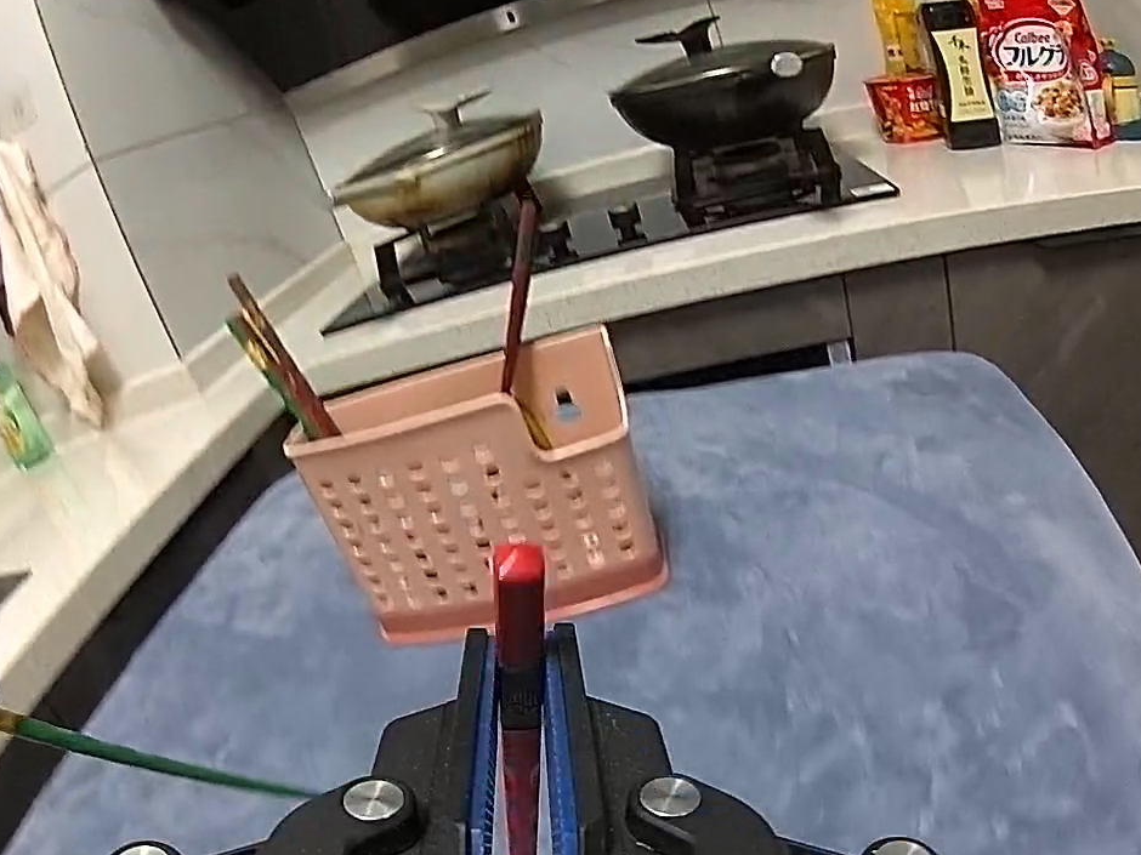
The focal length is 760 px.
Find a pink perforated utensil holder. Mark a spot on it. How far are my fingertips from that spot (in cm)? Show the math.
Where the fingertips would meet: at (530, 676), depth ≈ 12.9 cm
Pink perforated utensil holder: at (433, 471), depth ≈ 39.5 cm
Forward = object depth − fingertip depth = 39.5 − 12.9 = 26.6 cm
Right of the fingertips ≈ -4.8 cm
Down from the fingertips ≈ -3.5 cm
Total distance = √(forward² + right² + down²) = √(26.6² + (-4.8)² + (-3.5)²) = 27.3 cm
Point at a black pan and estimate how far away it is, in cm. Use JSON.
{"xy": [731, 93], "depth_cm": 79.6}
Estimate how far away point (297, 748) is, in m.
0.403
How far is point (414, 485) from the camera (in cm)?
40.1
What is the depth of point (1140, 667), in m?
0.254
